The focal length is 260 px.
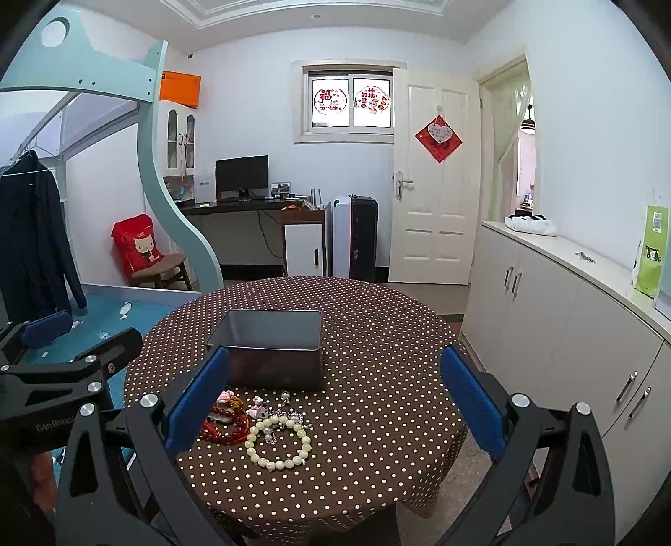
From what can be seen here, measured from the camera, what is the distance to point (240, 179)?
83.66 inches

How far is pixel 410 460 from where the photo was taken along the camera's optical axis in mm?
206

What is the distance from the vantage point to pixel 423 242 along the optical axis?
7.372 feet

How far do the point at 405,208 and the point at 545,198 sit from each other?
1224 millimetres

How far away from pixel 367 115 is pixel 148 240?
7.166 ft

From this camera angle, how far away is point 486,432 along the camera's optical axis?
6.4 cm

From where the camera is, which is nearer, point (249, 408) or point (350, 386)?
point (249, 408)

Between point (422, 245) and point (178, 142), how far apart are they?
7.945 ft

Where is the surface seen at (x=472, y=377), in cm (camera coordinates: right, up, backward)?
(5.1, -3.9, -8.2)

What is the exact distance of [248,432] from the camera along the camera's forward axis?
236mm

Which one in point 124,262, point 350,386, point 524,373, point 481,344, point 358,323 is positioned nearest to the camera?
point 350,386

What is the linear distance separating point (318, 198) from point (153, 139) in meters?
1.61

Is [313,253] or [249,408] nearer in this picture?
[249,408]

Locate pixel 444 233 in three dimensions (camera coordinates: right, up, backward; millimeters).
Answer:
(993, 365, -2201)

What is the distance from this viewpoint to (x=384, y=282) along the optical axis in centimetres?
243.0

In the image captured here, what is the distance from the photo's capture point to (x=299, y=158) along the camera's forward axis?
2131mm

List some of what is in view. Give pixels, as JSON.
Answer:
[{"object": "box", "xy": [272, 344]}]

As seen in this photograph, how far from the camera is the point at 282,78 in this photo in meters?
1.85
